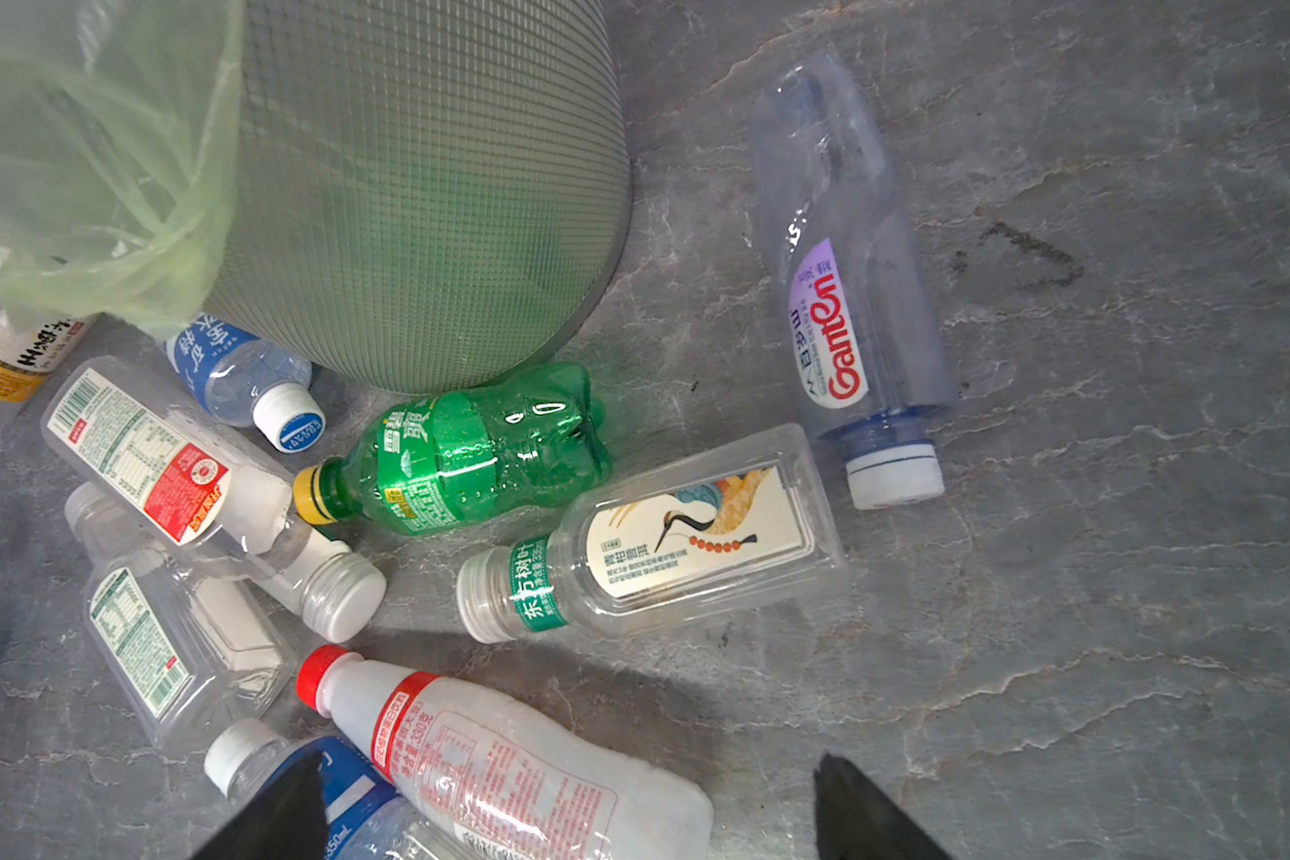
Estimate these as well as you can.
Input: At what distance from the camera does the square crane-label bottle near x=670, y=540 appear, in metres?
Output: 0.213 metres.
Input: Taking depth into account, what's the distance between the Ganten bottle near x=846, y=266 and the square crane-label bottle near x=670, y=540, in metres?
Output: 0.122 metres.
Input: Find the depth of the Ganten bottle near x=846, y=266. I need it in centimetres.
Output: 22.4 centimetres.
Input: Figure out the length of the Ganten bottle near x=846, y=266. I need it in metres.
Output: 0.183 metres.
